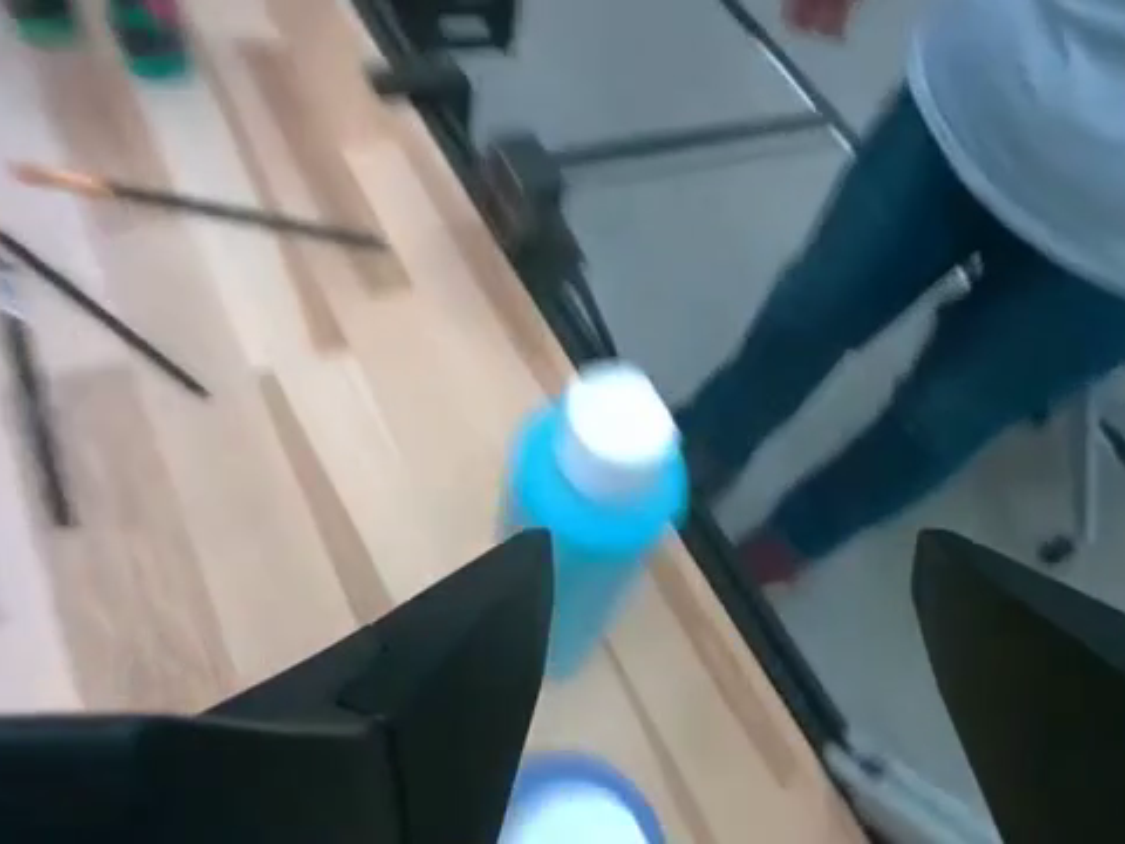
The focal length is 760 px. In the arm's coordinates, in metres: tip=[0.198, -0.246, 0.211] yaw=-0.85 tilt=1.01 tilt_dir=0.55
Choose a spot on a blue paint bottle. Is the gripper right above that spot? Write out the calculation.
Blue paint bottle: at (596, 491)
Going straight down, the gripper lands at: (559, 815)
Gap right in the picture ~ -0.013 m (as if seen from straight overhead; perspective puts the point's pixel right of the landing spot)
Gap up in the picture ~ 0.054 m
Picture right, in the arm's axes = (cos(yaw), sin(yaw)) = (cos(-0.85), sin(-0.85)) = (0.660, -0.751)
Picture up, in the arm's axes = (-sin(yaw), cos(yaw)) = (0.751, 0.660)
Move = gap right * picture right + gap up * picture up = -0.013 * (0.660, -0.751) + 0.054 * (0.751, 0.660) = (0.032, 0.045) m
Target = tip + move = (0.198, -0.246) + (0.032, 0.045) = (0.230, -0.201) m
Length of the move = sqrt(0.032**2 + 0.045**2) = 0.055 m
Lined up (within 0.02 m)? 0.055 >= 0.02, so no
